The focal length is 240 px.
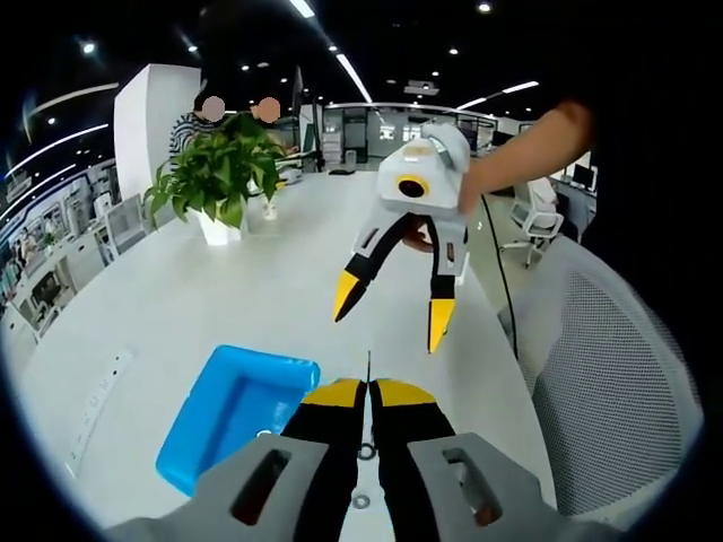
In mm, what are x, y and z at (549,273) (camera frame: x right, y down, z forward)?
(255, 3, 259)

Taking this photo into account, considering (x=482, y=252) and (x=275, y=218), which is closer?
(x=275, y=218)

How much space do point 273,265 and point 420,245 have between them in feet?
1.045

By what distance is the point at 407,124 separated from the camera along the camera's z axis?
15.900ft

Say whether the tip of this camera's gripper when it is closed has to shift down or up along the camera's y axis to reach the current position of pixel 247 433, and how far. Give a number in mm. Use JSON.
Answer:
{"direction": "down", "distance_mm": 105}

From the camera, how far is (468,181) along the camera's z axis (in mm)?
245

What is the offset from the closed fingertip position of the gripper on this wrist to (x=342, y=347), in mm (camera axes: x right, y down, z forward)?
(-33, 37, 176)

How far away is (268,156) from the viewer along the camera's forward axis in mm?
480

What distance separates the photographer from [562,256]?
0.243 m

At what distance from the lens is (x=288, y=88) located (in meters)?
3.669

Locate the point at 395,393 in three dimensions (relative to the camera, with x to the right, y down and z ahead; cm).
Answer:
(1.3, 5.2, 9.1)

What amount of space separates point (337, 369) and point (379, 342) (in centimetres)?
6.7

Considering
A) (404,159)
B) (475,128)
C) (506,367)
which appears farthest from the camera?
(475,128)

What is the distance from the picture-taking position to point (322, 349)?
11.34 inches

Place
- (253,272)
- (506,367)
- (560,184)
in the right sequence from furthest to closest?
(560,184), (253,272), (506,367)

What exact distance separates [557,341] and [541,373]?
0.047 metres

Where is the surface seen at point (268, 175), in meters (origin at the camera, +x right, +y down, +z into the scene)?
(-0.232, -0.228, 0.501)

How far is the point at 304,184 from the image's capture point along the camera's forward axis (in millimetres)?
1228

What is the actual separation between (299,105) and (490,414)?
1.972m

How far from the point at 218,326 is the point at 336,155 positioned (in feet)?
19.236

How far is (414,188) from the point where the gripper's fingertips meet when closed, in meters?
0.152

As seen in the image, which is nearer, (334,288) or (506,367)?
(506,367)

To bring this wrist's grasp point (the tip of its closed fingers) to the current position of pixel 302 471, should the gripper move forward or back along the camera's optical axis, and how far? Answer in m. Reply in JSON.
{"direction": "back", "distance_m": 0.073}

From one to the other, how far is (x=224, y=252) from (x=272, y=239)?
13.4cm

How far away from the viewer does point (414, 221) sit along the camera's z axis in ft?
0.789

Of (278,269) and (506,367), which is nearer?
(506,367)

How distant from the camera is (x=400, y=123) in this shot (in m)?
4.859
